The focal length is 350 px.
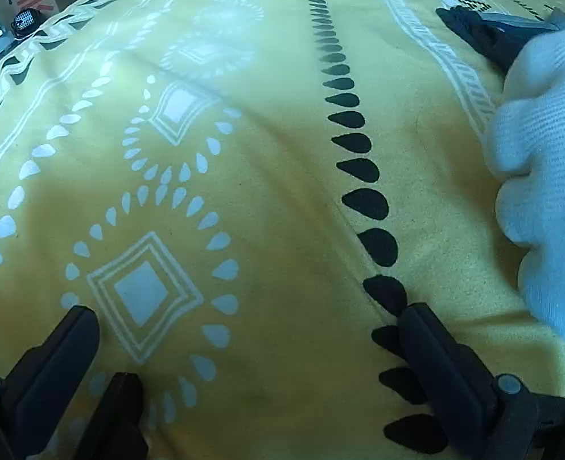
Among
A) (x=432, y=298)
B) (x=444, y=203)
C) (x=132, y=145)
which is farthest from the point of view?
(x=132, y=145)

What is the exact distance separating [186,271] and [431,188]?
0.355 ft

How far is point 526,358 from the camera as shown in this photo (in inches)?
3.77

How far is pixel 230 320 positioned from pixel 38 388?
0.06 metres

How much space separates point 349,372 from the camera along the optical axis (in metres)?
0.10

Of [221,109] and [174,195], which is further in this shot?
[221,109]

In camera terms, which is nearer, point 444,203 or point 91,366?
point 91,366

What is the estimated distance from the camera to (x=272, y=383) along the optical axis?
10.0 cm

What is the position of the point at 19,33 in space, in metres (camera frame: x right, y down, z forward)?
(-0.926, -0.704, 0.843)

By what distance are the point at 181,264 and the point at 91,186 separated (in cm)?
7.2

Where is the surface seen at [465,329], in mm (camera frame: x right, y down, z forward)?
(64, 35, 107)

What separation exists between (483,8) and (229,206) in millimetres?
409

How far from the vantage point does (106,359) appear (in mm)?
104

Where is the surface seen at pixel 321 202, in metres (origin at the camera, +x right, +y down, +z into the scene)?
(0.016, -0.011, 0.139)

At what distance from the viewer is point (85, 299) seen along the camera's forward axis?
11.7cm

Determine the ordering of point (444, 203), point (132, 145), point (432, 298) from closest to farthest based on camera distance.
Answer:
1. point (432, 298)
2. point (444, 203)
3. point (132, 145)

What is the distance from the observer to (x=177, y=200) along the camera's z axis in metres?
0.14

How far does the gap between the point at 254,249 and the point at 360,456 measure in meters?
0.08

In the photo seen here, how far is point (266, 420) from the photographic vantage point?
9.3 centimetres

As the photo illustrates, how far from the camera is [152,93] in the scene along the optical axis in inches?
7.77

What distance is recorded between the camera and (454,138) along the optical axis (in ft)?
0.54

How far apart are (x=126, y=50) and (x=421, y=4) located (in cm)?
30.9
